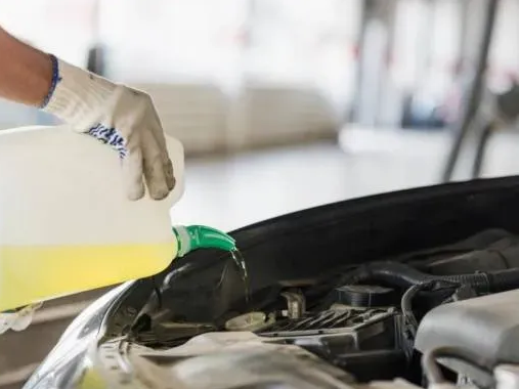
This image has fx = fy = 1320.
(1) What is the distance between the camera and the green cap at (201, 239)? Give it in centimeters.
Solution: The camera is 138.9 centimeters from the green cap at (201, 239).
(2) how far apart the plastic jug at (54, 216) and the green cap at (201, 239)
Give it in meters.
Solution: Roughly 0.169 meters in a straight line.
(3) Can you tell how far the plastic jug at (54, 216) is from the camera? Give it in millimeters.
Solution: Maybe 1304 millimeters.
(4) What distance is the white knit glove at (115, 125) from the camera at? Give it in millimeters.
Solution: It's 1312 millimeters away.
